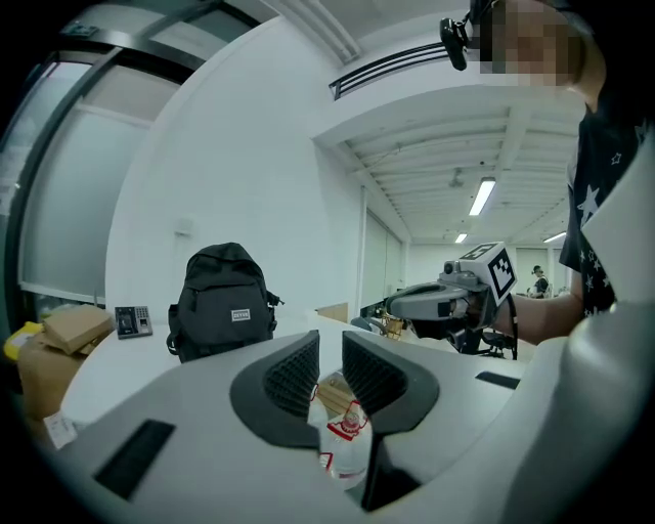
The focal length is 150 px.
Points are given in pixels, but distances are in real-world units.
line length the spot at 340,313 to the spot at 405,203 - 2.74 m.
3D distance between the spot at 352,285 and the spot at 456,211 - 3.14 m.
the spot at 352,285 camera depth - 2.08 m.
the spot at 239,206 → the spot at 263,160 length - 0.41 m.
